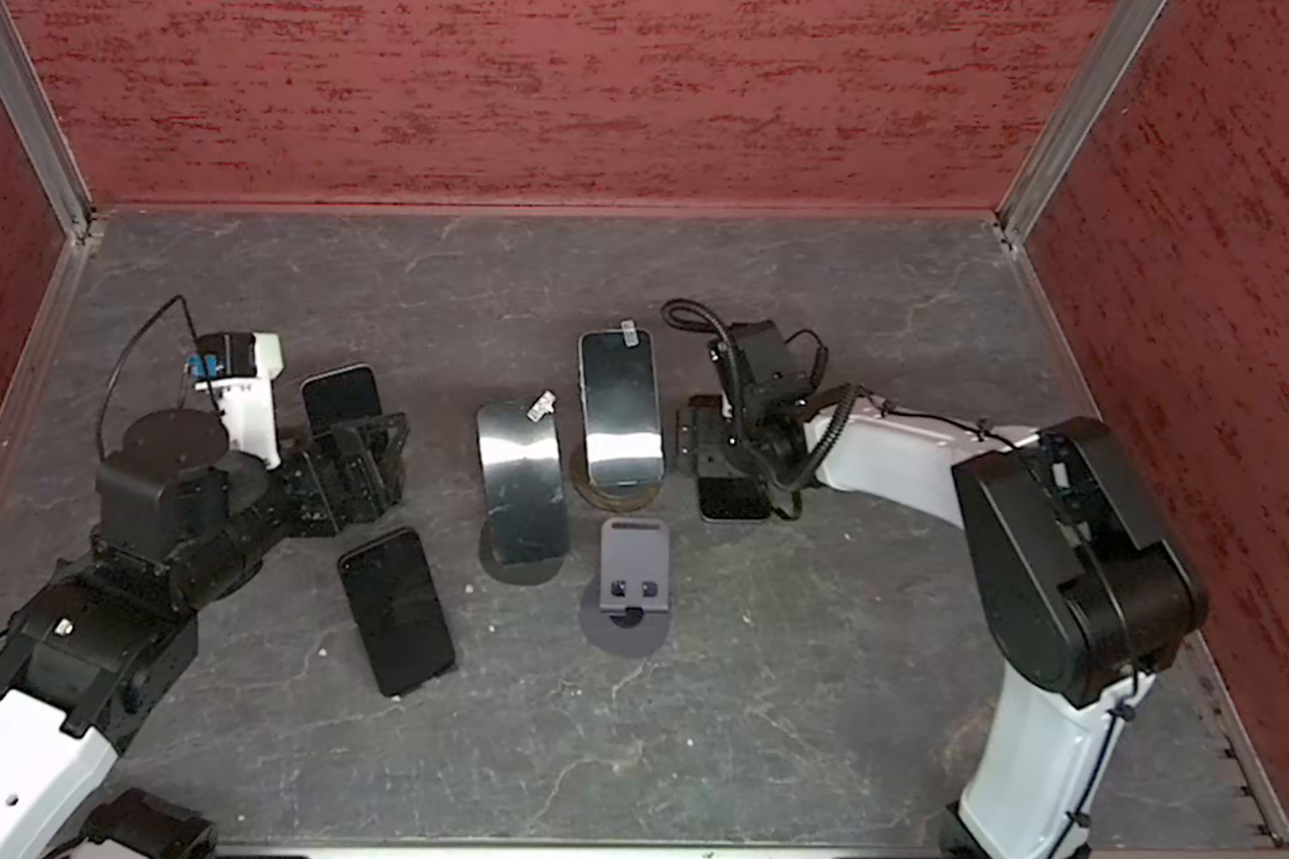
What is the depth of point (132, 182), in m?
1.242
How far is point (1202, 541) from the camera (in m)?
0.949
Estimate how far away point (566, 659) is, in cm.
88.4
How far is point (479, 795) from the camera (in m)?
0.813
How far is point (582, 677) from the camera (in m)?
0.873
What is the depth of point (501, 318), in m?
1.131
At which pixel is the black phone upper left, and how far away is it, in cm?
(333, 402), 91.2 cm
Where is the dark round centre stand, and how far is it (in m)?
(526, 574), 0.924 m
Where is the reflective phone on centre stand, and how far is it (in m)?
(525, 538), 0.885 m
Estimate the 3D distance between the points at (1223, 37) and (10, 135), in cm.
126.0
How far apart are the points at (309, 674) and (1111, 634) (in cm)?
63.0
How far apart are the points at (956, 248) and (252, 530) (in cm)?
94.8
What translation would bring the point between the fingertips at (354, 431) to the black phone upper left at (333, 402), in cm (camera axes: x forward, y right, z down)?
17.1, -4.5, -0.5
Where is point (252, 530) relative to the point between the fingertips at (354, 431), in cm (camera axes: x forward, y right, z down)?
-12.8, -4.4, 4.5
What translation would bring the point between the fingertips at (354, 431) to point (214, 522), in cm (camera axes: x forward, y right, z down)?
-17.7, -5.3, 3.0
